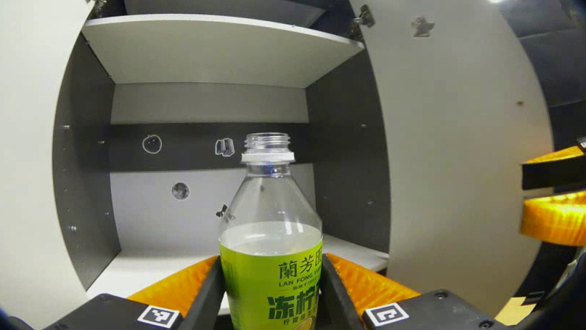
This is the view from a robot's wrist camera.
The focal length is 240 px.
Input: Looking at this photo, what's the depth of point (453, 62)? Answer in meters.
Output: Approximately 0.223 meters.
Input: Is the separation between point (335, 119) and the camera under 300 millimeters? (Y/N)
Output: N.
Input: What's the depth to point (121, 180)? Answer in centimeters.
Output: Approximately 40.3 centimeters.
